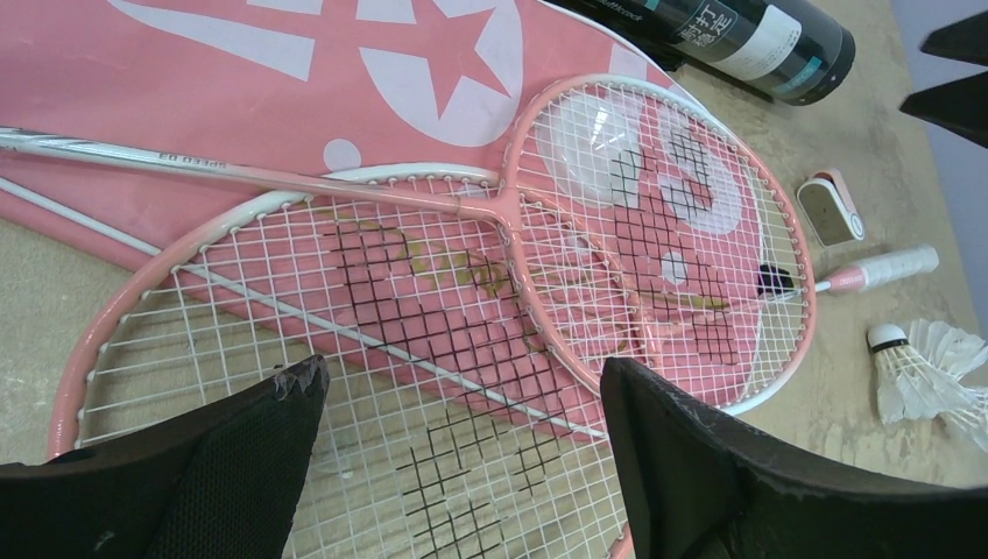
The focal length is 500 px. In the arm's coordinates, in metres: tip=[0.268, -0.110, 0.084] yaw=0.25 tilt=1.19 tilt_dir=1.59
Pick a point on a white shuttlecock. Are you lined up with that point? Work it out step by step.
White shuttlecock: pixel (921, 393)
Spot straight below the gripper: (401, 386)
Error right in the picture ≈ 0.444 m
Error up in the picture ≈ 0.016 m
Picture right, in the arm's axes = (cos(yaw), sin(yaw)) = (cos(0.25), sin(0.25)) = (0.969, 0.247)
Picture up, in the arm's axes = (-sin(yaw), cos(yaw)) = (-0.247, 0.969)
Move = error right × picture right + error up × picture up = 0.444 × (0.969, 0.247) + 0.016 × (-0.247, 0.969) = (0.426, 0.125) m
Goal = tip + move = (0.268, -0.110) + (0.426, 0.125) = (0.694, 0.015) m
Length of the move = √(0.426² + 0.125²) = 0.444 m
Lined up (within 0.02 m)? 0.444 ≥ 0.02, so no
